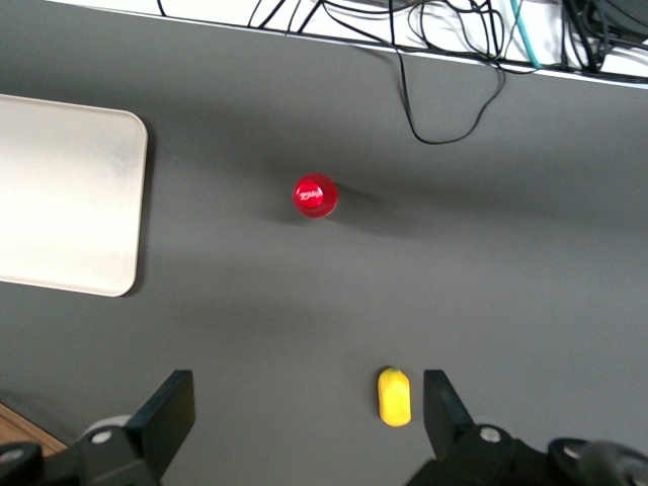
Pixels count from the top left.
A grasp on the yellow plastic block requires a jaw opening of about 0.042 metres.
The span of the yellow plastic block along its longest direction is 0.080 metres.
